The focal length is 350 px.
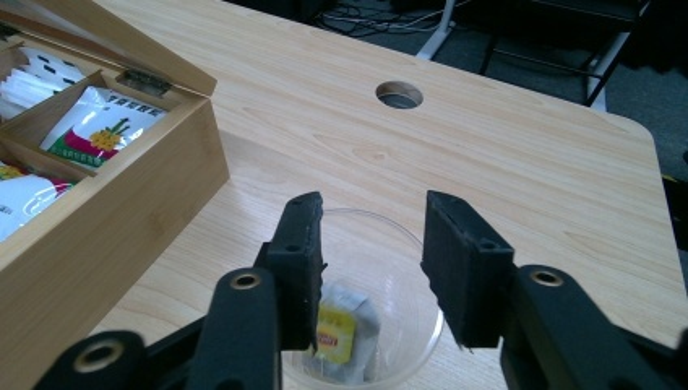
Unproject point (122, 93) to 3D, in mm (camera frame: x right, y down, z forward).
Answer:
(-146, -67, 232)

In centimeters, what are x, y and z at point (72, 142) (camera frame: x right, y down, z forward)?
(-15.7, -3.0, 20.3)

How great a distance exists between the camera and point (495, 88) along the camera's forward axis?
1.281 ft

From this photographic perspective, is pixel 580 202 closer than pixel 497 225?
No

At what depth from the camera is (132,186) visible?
18.9cm

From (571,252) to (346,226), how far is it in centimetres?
16.7

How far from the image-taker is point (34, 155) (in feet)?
0.611

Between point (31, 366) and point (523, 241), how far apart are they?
0.303 metres

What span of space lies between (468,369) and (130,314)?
0.199 m

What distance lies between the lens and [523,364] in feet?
0.227

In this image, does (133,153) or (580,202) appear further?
(580,202)

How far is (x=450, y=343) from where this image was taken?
0.686ft

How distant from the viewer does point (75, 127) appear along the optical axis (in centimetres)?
21.3

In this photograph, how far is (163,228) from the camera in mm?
225

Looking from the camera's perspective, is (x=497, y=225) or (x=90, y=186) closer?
(x=90, y=186)

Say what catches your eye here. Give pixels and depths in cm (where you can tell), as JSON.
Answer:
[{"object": "cup", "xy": [404, 342], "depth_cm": 20.3}, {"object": "box wall", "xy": [122, 226], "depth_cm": 19.2}, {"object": "yellow-tagged tea bag", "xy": [346, 333]}]

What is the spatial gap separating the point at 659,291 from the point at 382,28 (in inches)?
75.52

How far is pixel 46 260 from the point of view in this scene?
6.21 inches
